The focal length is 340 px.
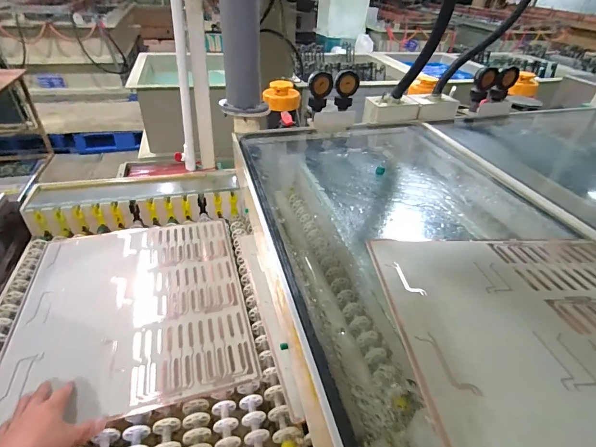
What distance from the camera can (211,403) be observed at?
56.9 cm

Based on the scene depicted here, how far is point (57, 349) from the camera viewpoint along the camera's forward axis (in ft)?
1.998

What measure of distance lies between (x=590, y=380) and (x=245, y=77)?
102.8cm

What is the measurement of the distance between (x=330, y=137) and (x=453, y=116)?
0.461 m

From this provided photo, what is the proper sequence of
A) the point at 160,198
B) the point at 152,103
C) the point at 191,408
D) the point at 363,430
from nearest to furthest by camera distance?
1. the point at 363,430
2. the point at 191,408
3. the point at 160,198
4. the point at 152,103

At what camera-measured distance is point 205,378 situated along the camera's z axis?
0.583 m

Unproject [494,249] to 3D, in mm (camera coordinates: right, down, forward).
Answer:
(351, 47, 600)

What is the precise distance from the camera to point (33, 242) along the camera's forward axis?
34.42 inches

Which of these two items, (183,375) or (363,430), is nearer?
(363,430)

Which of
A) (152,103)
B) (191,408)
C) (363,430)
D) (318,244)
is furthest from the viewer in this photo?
(152,103)

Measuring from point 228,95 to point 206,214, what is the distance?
39.0 cm

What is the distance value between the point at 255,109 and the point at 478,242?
757mm

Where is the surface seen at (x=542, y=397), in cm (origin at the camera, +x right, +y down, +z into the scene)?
(24.9, 17.7, 34.2)

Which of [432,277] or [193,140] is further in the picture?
[193,140]

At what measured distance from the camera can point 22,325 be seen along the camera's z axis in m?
0.646

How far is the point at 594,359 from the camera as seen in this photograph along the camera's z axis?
1.263 feet

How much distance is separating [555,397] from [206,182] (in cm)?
94.8

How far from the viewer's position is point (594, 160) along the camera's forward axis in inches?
41.13

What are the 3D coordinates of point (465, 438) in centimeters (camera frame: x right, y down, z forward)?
(15.4, 19.7, 30.7)

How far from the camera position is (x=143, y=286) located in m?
0.753

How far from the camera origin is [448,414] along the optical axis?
327mm

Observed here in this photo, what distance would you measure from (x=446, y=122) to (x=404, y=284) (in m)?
0.867

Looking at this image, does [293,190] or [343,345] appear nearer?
[343,345]
